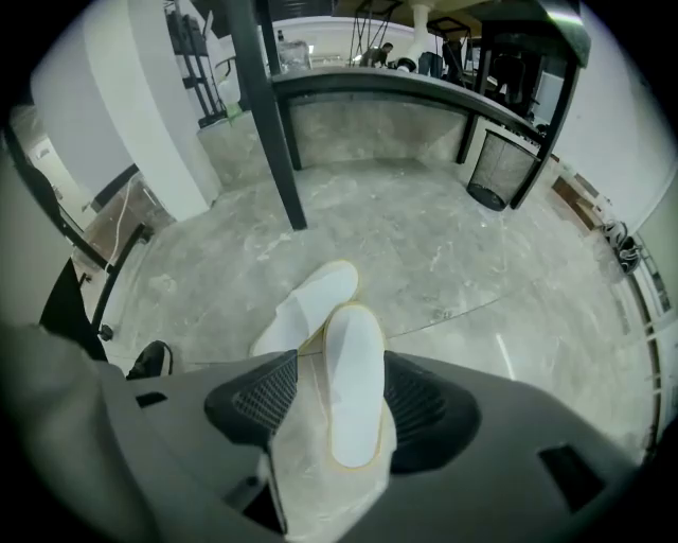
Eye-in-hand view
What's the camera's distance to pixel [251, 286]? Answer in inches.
About 13.4in.

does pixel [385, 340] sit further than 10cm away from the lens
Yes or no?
Yes.

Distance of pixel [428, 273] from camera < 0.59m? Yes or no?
Yes.

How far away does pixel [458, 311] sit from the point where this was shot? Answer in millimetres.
About 284mm.

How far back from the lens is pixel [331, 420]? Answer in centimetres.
About 20.2cm.

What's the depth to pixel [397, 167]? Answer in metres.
About 0.652m.

